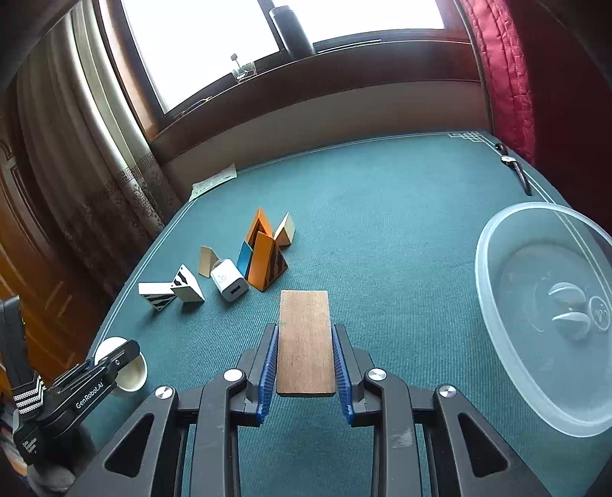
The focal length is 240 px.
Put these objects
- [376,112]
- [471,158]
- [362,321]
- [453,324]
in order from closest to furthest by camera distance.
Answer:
1. [453,324]
2. [362,321]
3. [471,158]
4. [376,112]

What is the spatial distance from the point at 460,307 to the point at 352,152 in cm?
37.9

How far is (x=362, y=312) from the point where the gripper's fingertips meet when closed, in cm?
7.5

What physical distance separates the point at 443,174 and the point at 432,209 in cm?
9.6

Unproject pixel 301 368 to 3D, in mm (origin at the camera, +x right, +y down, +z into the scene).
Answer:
(-3, 45, 101)

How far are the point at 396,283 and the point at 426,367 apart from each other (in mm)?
80

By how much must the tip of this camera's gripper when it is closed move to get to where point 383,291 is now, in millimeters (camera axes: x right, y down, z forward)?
(64, -18, 68)

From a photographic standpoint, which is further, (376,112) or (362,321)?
(376,112)

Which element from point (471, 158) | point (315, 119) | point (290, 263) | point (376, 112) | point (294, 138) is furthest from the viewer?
point (294, 138)

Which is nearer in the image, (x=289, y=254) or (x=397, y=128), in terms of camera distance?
(x=289, y=254)

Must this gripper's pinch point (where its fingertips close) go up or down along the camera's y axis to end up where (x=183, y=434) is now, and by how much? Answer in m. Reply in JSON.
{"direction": "down", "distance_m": 0.019}

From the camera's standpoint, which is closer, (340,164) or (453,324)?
(453,324)

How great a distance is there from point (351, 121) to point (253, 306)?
1.670 ft

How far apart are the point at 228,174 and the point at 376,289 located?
53.8 cm

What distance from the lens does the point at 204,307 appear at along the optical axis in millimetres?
256

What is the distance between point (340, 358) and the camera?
0.089 meters

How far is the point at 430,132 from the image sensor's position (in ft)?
1.365

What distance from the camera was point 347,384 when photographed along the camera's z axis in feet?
0.238

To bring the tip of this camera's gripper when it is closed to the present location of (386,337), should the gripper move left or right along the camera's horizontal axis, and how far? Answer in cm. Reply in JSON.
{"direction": "right", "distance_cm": 5.9}

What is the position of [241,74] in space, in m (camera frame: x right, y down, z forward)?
(-0.182, -0.537, 0.465)

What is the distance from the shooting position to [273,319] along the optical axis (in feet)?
0.705

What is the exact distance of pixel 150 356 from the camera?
0.747 ft

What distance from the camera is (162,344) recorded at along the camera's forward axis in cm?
23.6

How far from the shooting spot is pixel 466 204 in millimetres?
233

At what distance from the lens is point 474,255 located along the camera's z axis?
18.5cm

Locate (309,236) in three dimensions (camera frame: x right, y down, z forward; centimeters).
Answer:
(0.2, -4.0, 28.4)

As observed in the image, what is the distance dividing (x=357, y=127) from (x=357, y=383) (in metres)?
0.593
